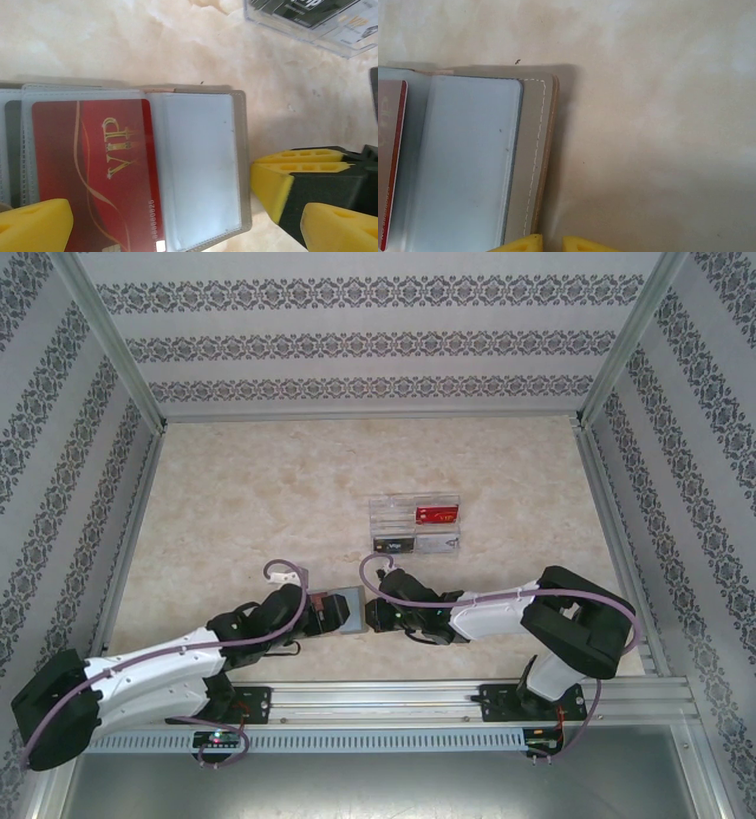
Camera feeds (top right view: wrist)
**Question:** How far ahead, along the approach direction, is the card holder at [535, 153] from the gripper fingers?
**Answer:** ~0.4 inches.

